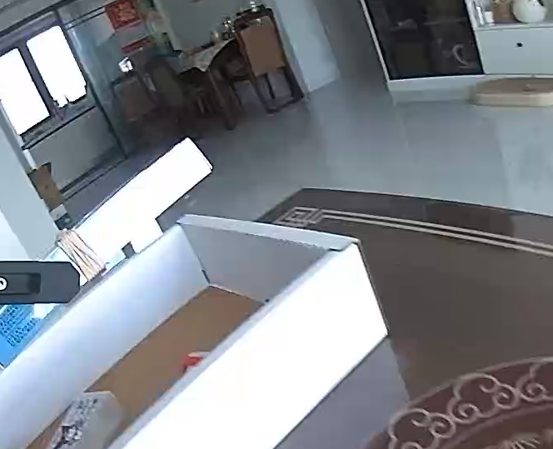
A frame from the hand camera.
[INFO] further back: the spot at pixel (118, 118) or the brown patterned table seen at (522, 273): The spot at pixel (118, 118).
[INFO] the spot at pixel (423, 296) z-depth: 1.6 ft.
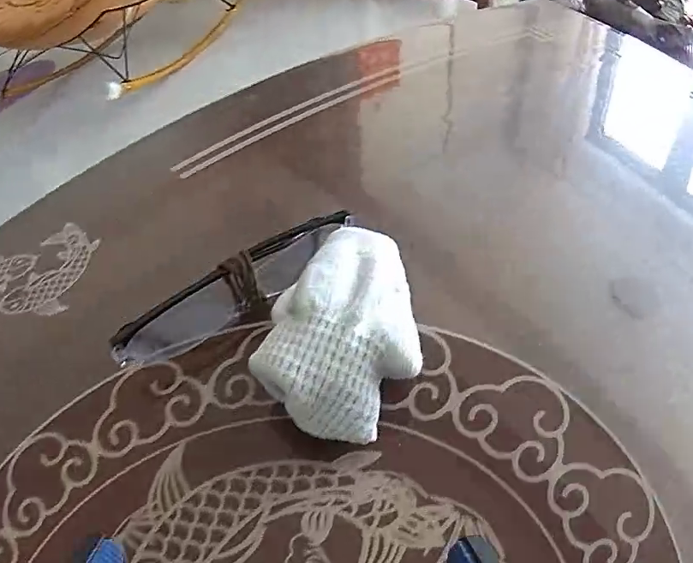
[INFO] further back: the white knitted glove seen at (344, 343) or the spot at pixel (147, 36): The spot at pixel (147, 36).
[INFO] the spot at pixel (319, 422) z-depth: 0.6 ft.
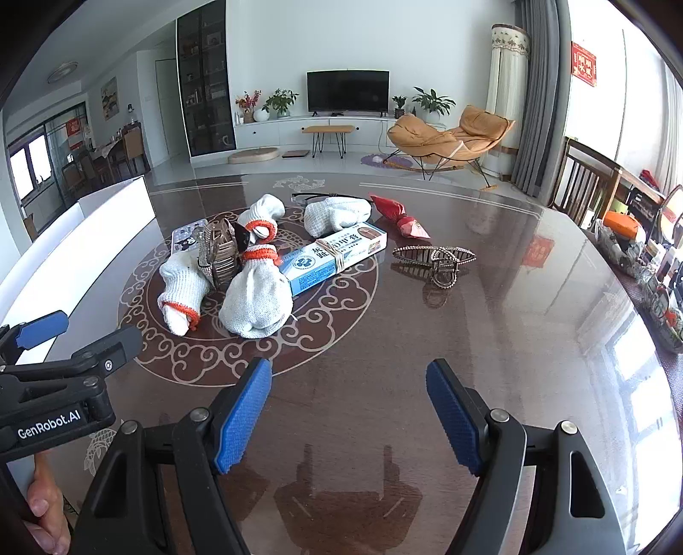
[INFO] further back: the spot at pixel (354, 97) or the blue-white toothpaste box seen at (337, 256): The spot at pixel (354, 97).
[INFO] the spot at pixel (142, 156) z-depth: 8.7 ft.
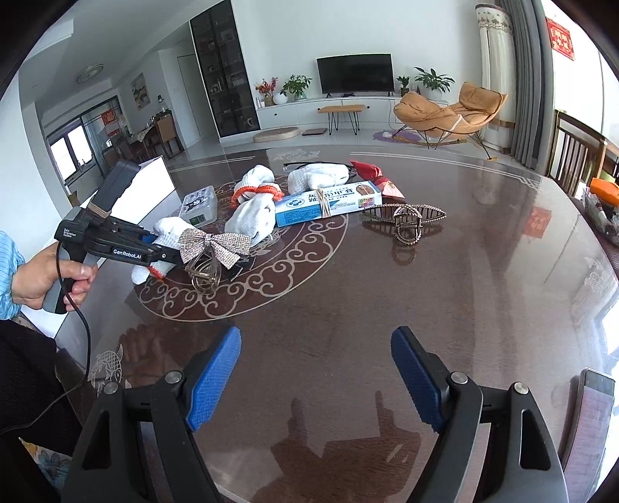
[INFO] further back: the spot at pixel (339, 237) or the spot at pixel (438, 90): The spot at pixel (438, 90).
[INFO] the spot at pixel (252, 299) z-depth: 0.7 ft.
